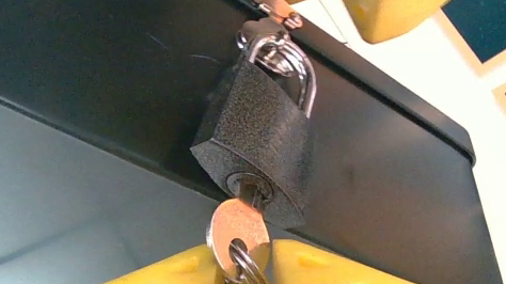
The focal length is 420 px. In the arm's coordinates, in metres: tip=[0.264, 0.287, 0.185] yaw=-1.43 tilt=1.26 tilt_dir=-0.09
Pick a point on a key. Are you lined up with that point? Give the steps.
Key: at (238, 230)
Where the gripper would land, going straight down: (247, 263)
Gap right in the picture: about -0.007 m
Gap up in the picture: about 0.003 m
Picture right, in the arm's axes = (cos(yaw), sin(yaw)) = (cos(-1.43), sin(-1.43)) = (0.140, -0.990)
Picture up, in the arm's axes = (-sin(yaw), cos(yaw)) = (0.990, 0.140)
Move = gap right * picture right + gap up * picture up = -0.007 * (0.140, -0.990) + 0.003 * (0.990, 0.140) = (0.002, 0.007) m
Target = tip + move = (0.264, 0.287) + (0.002, 0.007) = (0.266, 0.294) m
Length of the move = sqrt(0.002^2 + 0.007^2) = 0.007 m
Lined up (within 0.02 m)? 0.007 < 0.02, so yes
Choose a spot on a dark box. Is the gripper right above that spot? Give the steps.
Dark box: at (57, 8)
Where the gripper would land, going straight down: (247, 263)
Gap right in the picture: about -0.056 m
Gap up in the picture: about 0.047 m
Picture right, in the arm's axes = (cos(yaw), sin(yaw)) = (cos(-1.43), sin(-1.43)) = (0.140, -0.990)
Picture up, in the arm's axes = (-sin(yaw), cos(yaw)) = (0.990, 0.140)
Move = gap right * picture right + gap up * picture up = -0.056 * (0.140, -0.990) + 0.047 * (0.990, 0.140) = (0.039, 0.062) m
Target = tip + move = (0.264, 0.287) + (0.039, 0.062) = (0.303, 0.349) m
Length of the move = sqrt(0.039^2 + 0.062^2) = 0.073 m
Lined up (within 0.02 m)? 0.073 >= 0.02, so no
